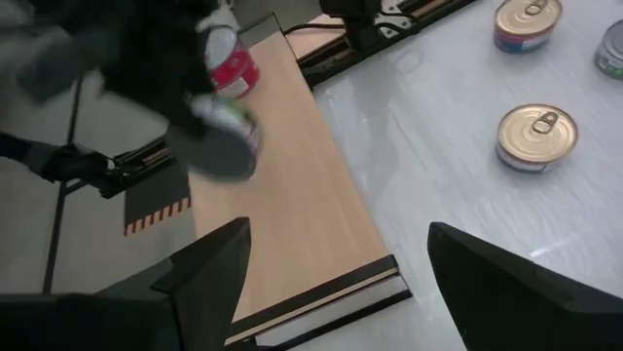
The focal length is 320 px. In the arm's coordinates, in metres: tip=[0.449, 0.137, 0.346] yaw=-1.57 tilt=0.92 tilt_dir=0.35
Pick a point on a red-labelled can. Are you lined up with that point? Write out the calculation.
Red-labelled can: at (235, 62)
Going straight down, the gripper lands at: (435, 311)
Error right in the picture ≈ -0.183 m
Error up in the picture ≈ 0.292 m
Picture right, in the arm's axes = (cos(yaw), sin(yaw)) = (cos(-1.57), sin(-1.57)) = (0.001, -1.000)
Picture up, in the arm's axes = (-sin(yaw), cos(yaw)) = (1.000, 0.001)
Move = error right × picture right + error up × picture up = -0.183 × (0.001, -1.000) + 0.292 × (1.000, 0.001) = (0.292, 0.183) m
New position = tip + move = (0.449, 0.137) + (0.292, 0.183) = (0.741, 0.320) m
Distance to move = √(0.292² + 0.183²) = 0.345 m
Lined up (within 0.02 m)? 0.345 ≥ 0.02, so no
